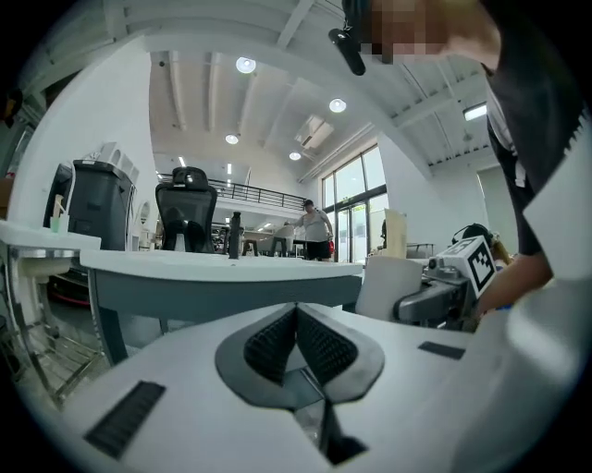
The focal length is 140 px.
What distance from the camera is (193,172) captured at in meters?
0.797

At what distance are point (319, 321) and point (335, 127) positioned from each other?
19.326 ft

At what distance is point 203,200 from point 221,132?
20.081 feet

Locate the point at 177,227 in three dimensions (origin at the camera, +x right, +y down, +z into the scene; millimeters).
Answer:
(-841, -58, 812)

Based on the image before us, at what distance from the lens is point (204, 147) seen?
461.4 centimetres

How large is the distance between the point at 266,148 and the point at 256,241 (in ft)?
19.025

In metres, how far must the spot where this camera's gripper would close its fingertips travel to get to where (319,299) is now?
0.230

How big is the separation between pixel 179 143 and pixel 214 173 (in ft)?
6.609

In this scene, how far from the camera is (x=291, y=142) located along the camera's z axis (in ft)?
16.999

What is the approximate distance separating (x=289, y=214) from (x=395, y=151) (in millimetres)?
4621

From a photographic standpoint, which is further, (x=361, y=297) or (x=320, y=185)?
(x=320, y=185)

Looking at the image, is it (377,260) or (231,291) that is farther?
(231,291)

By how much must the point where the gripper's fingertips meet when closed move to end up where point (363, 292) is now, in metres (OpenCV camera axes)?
(0.088, 0.027, 0.070)

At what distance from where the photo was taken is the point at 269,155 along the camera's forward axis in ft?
18.932

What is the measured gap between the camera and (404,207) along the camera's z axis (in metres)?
2.948

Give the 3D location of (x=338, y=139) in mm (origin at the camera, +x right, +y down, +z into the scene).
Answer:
(1631, -3757, 4629)

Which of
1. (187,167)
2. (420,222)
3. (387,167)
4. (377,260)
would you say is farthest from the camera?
(387,167)

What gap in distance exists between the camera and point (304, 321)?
8.9cm

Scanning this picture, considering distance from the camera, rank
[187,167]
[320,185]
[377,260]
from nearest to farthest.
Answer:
[377,260], [187,167], [320,185]

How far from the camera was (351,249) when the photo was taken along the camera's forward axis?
4801mm

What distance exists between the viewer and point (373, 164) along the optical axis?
13.366ft

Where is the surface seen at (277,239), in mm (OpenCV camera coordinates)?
(-137, 28, 1009)

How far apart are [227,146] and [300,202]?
419.1 centimetres

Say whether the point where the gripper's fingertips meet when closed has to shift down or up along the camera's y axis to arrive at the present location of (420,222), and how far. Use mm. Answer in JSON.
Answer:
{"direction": "up", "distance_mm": 374}

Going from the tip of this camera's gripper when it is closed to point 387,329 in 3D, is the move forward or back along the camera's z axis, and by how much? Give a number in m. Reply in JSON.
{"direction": "back", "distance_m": 0.053}

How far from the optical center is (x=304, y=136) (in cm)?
450.2

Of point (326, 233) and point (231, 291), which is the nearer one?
point (231, 291)
